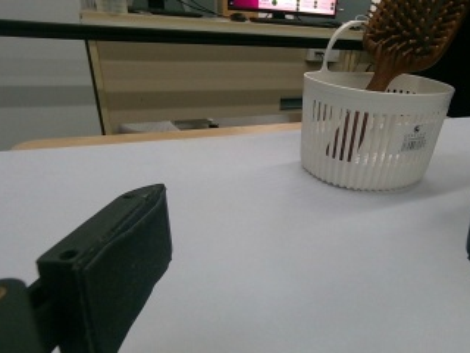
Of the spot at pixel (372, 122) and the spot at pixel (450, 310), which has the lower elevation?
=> the spot at pixel (450, 310)
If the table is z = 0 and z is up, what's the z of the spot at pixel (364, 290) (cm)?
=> approx. 0.0 cm
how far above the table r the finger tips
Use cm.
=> approx. 9.6 cm
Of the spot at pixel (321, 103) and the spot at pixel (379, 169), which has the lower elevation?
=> the spot at pixel (379, 169)
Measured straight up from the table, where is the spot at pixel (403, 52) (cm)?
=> approx. 13.2 cm
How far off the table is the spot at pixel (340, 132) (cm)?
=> approx. 5.9 cm
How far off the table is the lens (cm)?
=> approx. 15.2 cm
